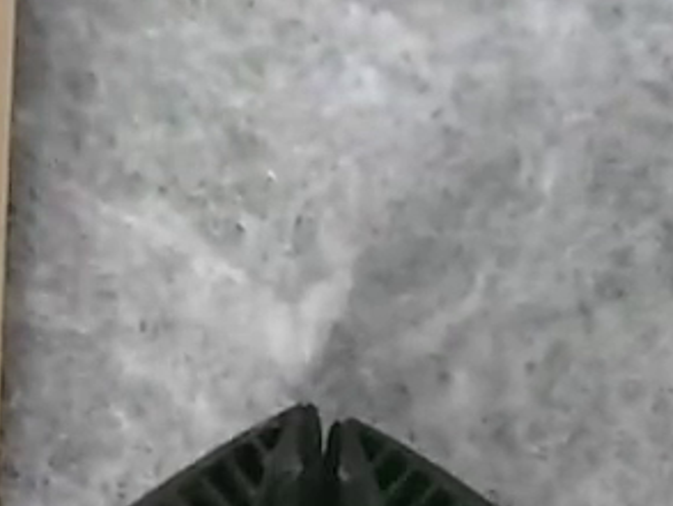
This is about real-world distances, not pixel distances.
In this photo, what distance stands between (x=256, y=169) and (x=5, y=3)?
0.034 metres

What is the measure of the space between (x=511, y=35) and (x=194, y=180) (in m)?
0.041

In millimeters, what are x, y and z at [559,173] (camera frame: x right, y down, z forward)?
(26, -9, 121)

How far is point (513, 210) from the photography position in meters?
0.122

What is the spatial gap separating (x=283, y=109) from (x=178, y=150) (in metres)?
0.014

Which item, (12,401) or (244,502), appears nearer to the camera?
(244,502)

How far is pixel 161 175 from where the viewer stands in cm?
12.7

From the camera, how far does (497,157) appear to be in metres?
0.122

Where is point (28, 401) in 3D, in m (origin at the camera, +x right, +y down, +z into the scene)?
(-0.039, 0.019, 0.133)

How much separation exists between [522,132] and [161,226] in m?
0.045

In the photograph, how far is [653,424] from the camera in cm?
12.4

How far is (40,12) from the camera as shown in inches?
4.98

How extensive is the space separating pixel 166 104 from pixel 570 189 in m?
0.049

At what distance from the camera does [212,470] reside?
0.112 meters

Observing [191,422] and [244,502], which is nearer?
[244,502]

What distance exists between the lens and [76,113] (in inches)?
5.02

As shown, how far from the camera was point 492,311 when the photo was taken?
0.408 ft

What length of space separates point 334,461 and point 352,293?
0.067 ft

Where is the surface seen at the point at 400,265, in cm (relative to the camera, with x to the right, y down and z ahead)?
(0.8, 0.2, 12.5)

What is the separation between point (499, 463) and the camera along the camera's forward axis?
0.127 metres
